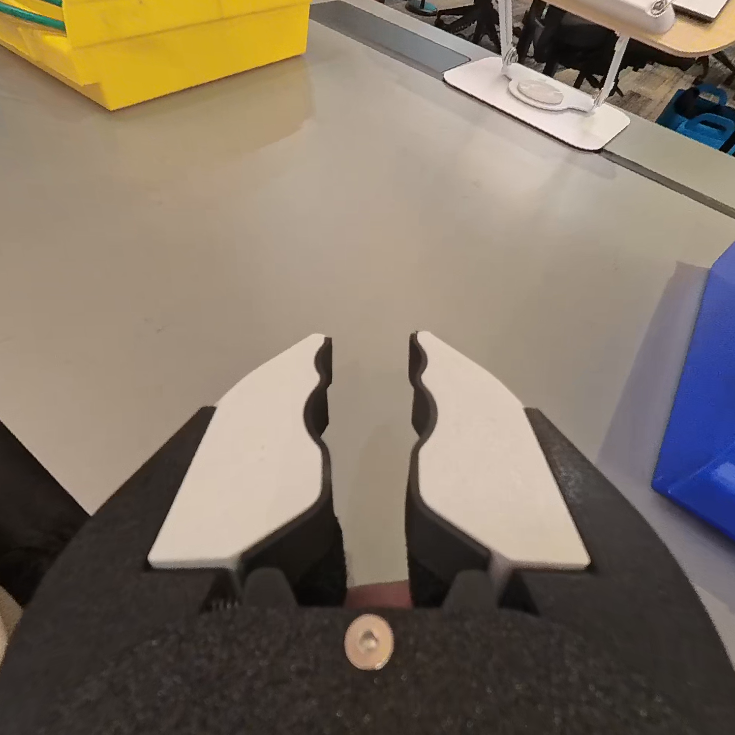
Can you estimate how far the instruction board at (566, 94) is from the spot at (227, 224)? 52.1 centimeters.
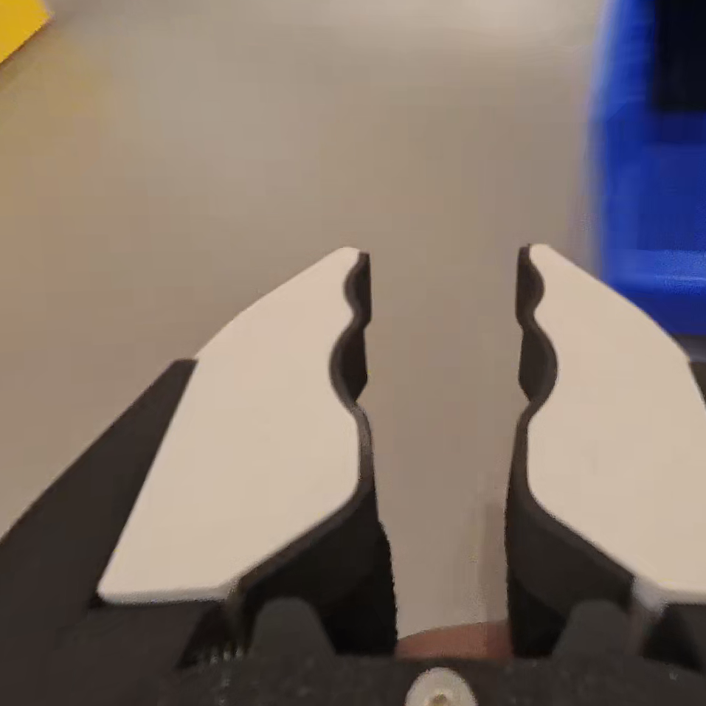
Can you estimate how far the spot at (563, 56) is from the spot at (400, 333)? 20.8 centimeters.
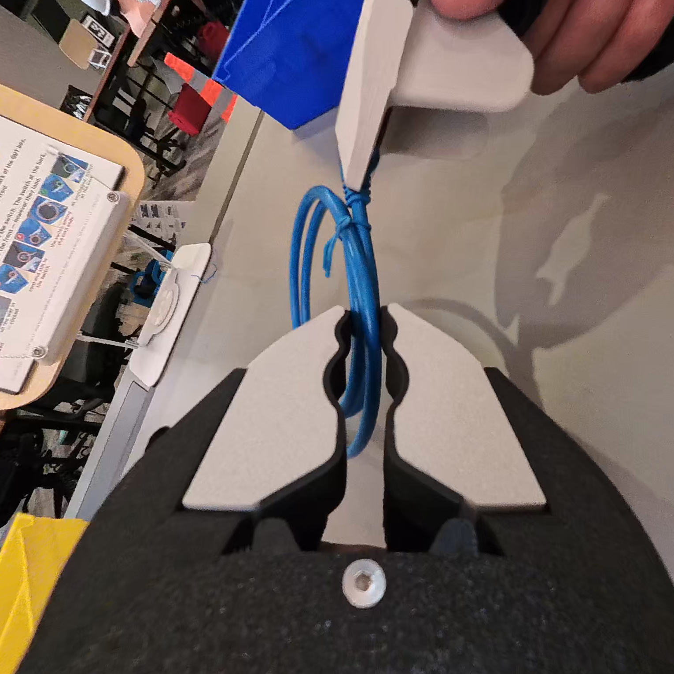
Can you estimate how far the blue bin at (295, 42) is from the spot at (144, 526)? 41.0 centimeters.
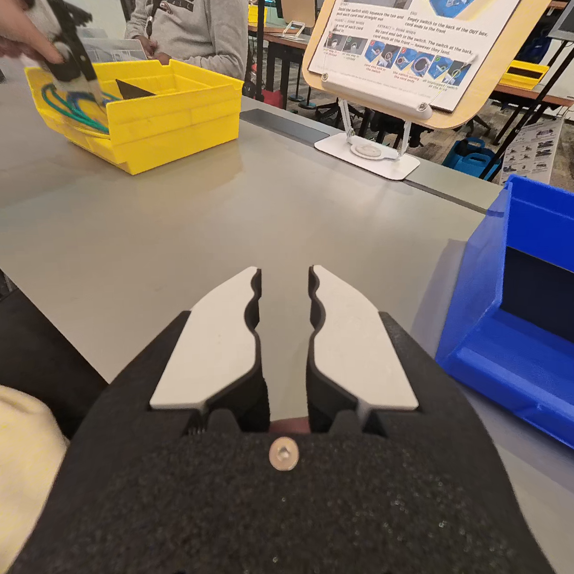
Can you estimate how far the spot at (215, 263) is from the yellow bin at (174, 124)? 28.9 centimeters.
